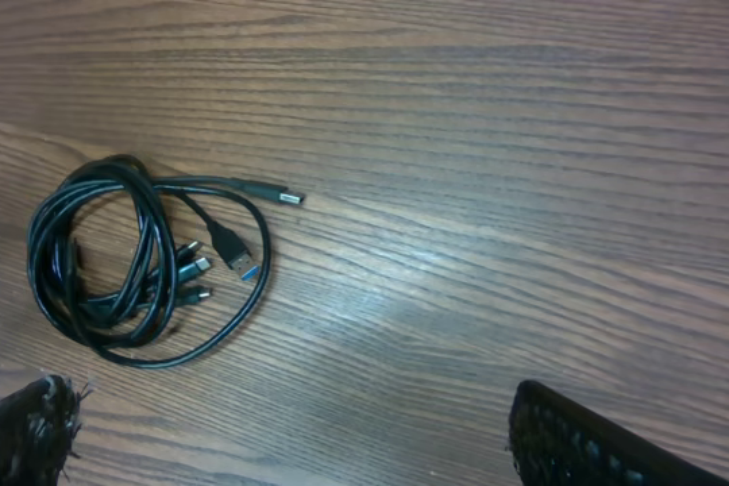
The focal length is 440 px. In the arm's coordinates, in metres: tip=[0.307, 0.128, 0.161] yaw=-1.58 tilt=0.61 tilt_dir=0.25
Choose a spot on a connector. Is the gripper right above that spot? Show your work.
Connector: pixel (230, 247)
Spot straight below the gripper: (351, 344)
Offset right in the picture ≈ -0.076 m
Offset up in the picture ≈ 0.058 m
Picture right, in the arm's axes = (cos(yaw), sin(yaw)) = (cos(-1.58), sin(-1.58)) = (-0.009, -1.000)
Picture up, in the arm's axes = (-sin(yaw), cos(yaw)) = (1.000, -0.009)
Move = offset right * picture right + offset up * picture up = -0.076 * (-0.009, -1.000) + 0.058 * (1.000, -0.009) = (0.059, 0.075) m
Target = tip + move = (0.307, 0.128) + (0.059, 0.075) = (0.366, 0.203) m
Length of the move = sqrt(0.059^2 + 0.075^2) = 0.095 m
Lined up (within 0.02 m)? 0.095 >= 0.02, so no
